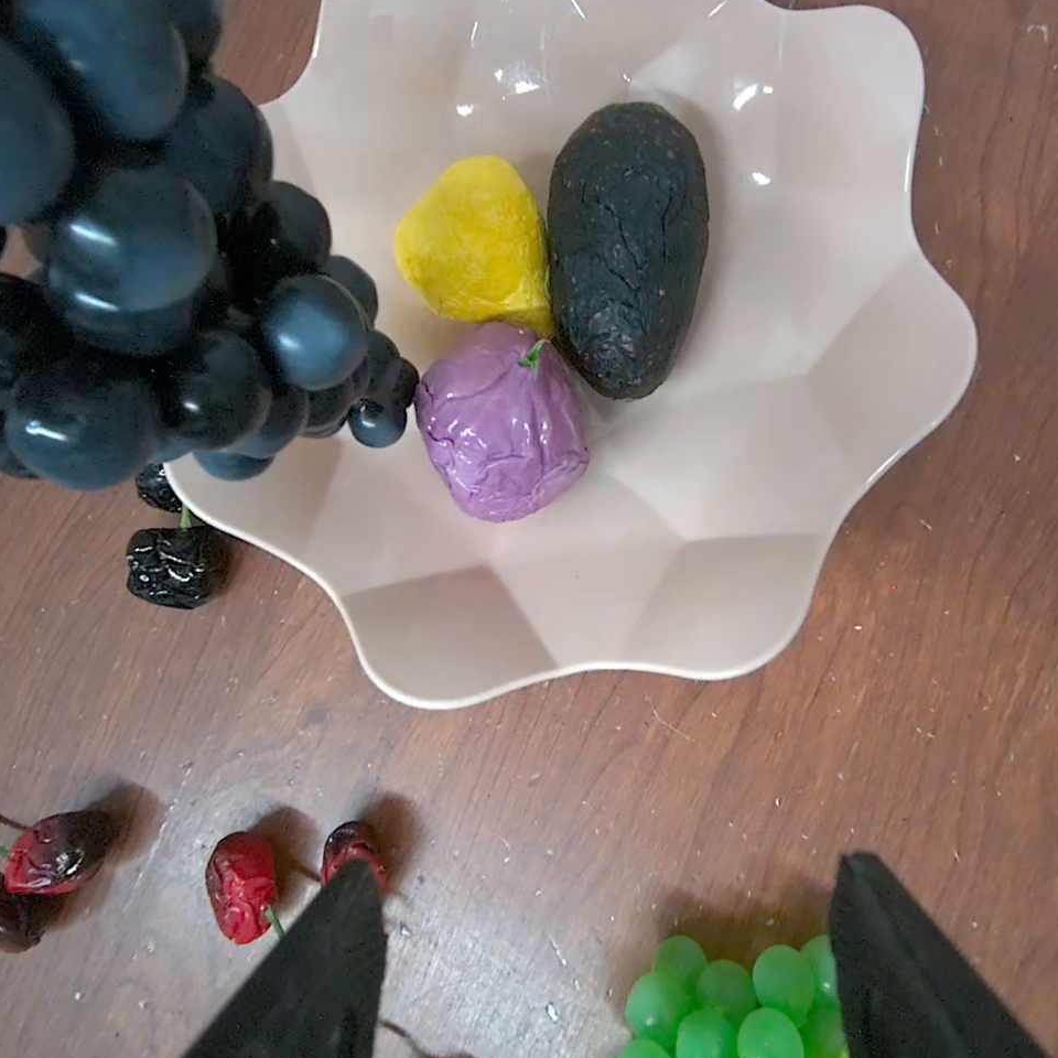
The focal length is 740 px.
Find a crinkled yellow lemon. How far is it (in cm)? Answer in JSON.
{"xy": [470, 240], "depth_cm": 24.1}
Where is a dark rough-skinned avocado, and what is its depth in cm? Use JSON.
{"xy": [632, 185], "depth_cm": 23.1}
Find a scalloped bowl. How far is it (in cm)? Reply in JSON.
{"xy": [470, 53], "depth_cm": 27.1}
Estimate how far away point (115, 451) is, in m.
0.124
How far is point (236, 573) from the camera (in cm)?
29.0
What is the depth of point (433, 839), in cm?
26.8
